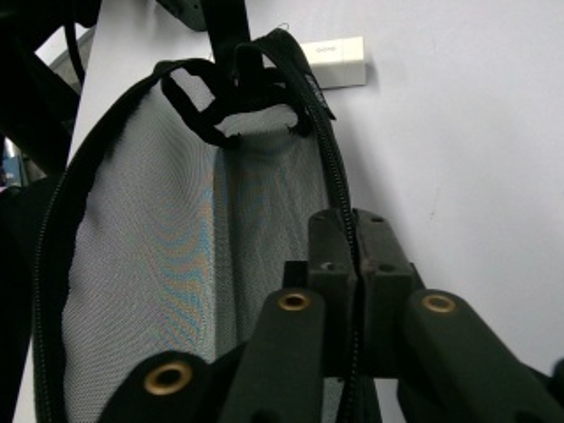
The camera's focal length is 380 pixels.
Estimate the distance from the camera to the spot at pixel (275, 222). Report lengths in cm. 18.6
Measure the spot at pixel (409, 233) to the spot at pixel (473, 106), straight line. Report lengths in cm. 7.7
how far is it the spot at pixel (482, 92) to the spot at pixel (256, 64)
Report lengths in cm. 11.5
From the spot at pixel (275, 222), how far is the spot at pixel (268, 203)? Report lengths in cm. 1.2
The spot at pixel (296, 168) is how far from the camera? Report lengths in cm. 19.5
